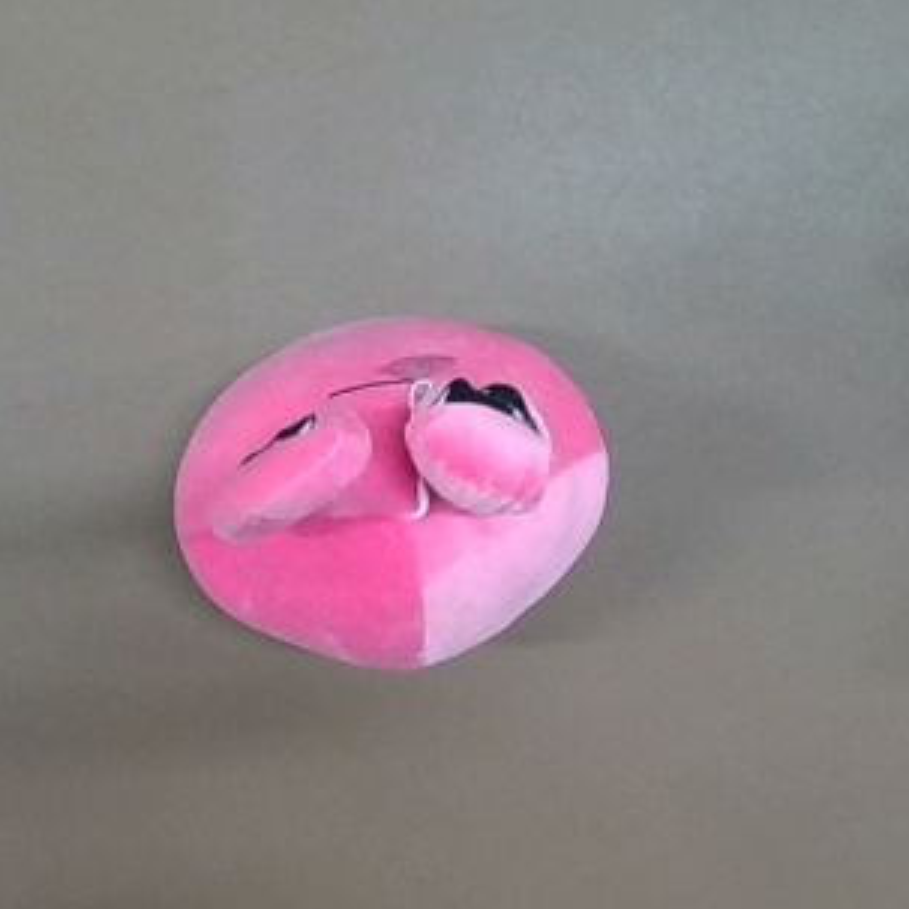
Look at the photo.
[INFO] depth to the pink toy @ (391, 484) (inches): 16.7
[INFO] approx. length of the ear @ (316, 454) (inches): 2.4
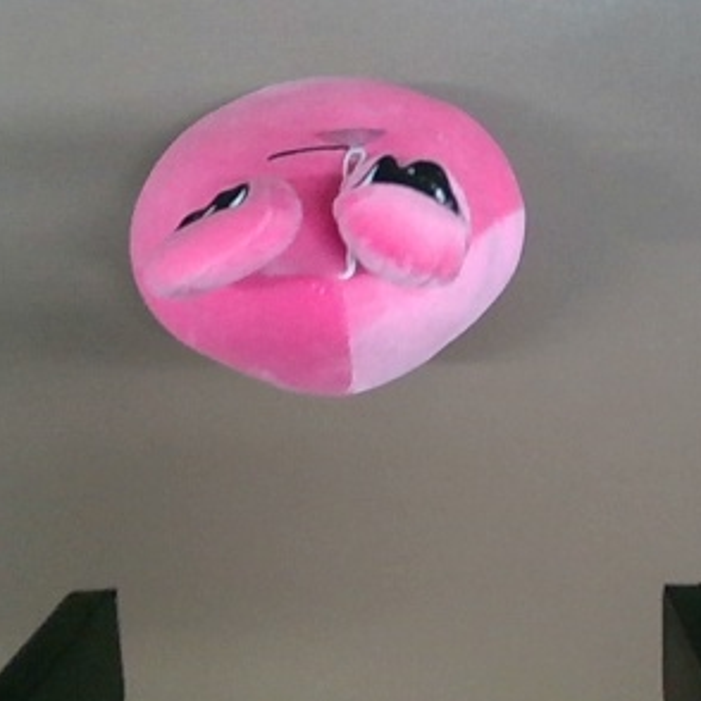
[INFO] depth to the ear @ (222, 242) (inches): 12.4
